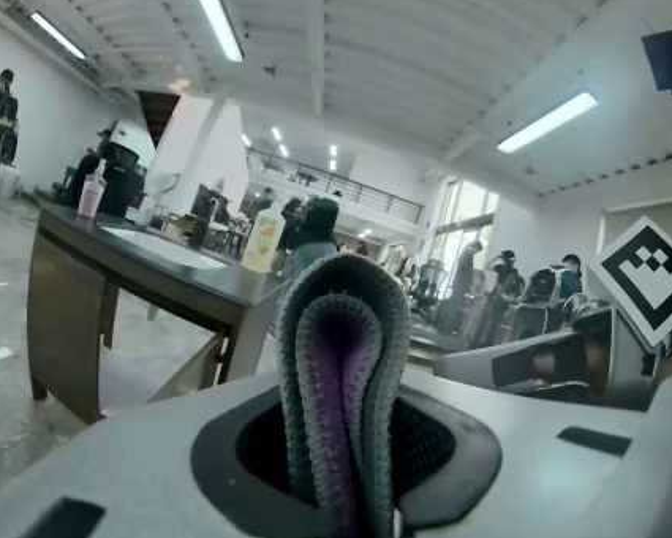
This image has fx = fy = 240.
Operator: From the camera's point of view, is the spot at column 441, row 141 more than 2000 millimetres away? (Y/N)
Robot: Y
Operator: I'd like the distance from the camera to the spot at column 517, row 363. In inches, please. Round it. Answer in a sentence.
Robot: From the viewpoint of this photo, the spot at column 517, row 363 is 5 inches away.
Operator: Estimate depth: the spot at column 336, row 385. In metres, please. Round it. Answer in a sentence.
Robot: The spot at column 336, row 385 lies at roughly 0.08 metres from the camera.
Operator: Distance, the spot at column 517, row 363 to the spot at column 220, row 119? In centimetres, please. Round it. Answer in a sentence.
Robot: The direct distance between the spot at column 517, row 363 and the spot at column 220, row 119 works out to 417 centimetres.
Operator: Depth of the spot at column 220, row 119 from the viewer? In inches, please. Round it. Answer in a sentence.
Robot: From where the picture was taken, the spot at column 220, row 119 is about 119 inches away.
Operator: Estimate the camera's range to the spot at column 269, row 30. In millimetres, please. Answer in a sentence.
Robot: The z-distance from the camera to the spot at column 269, row 30 is 1759 millimetres.
